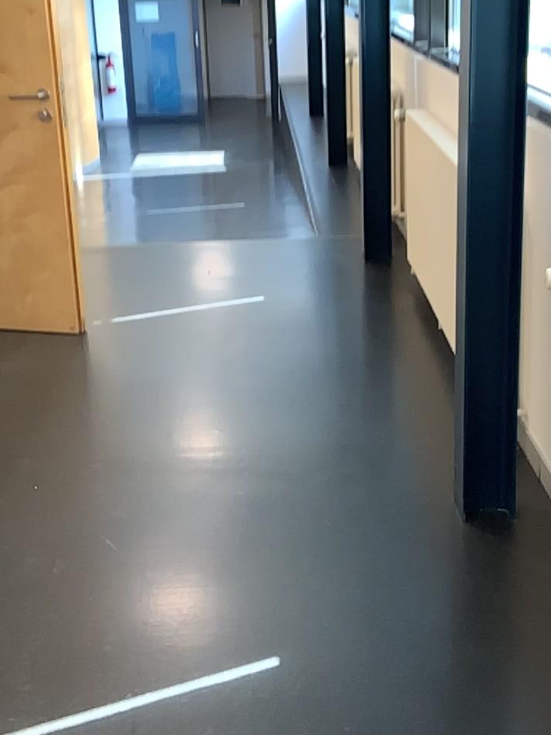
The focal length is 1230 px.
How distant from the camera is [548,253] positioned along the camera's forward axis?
3524 millimetres

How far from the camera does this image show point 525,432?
3.96m

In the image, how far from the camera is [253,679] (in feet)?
9.15

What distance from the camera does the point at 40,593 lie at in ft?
10.5

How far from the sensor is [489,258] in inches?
152

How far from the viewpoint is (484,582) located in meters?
3.18

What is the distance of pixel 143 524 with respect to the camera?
3.57m

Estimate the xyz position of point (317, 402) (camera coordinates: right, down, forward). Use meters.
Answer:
(0.15, 0.13, 4.46)

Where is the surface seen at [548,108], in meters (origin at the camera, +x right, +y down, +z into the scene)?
(0.70, -0.66, 3.12)

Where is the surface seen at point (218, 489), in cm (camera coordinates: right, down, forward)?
(-17, 37, 378)

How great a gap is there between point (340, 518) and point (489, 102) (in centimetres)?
141

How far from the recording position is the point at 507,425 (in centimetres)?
380

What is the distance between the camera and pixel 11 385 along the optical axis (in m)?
4.79
